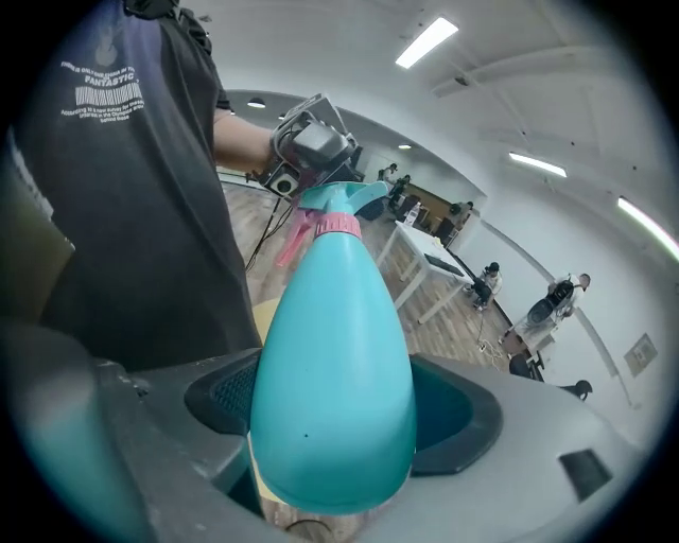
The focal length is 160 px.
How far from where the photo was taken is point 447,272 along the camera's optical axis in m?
1.292

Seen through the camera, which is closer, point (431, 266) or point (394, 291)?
point (431, 266)

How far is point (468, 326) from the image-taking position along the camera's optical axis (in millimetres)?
2293

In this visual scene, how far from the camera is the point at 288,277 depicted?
1.827 m

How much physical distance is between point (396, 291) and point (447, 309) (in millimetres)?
1083

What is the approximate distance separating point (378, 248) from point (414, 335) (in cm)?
193.4

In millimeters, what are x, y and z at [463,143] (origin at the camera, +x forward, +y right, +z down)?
(3086, 3527, -3563)

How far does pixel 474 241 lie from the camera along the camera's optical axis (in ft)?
14.874

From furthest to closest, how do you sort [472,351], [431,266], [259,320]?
[472,351]
[431,266]
[259,320]

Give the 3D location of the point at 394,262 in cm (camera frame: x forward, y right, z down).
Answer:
(308.8, 113.4, -16.4)

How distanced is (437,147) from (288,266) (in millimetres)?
4992

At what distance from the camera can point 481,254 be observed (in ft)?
13.832

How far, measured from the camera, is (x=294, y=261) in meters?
2.069

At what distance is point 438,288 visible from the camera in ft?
9.564

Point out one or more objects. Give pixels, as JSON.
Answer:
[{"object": "pink collar", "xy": [340, 226]}, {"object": "teal spray bottle", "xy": [334, 393]}]

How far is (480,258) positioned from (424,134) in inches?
162.85

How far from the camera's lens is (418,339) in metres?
1.743

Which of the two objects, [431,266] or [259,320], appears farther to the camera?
[431,266]
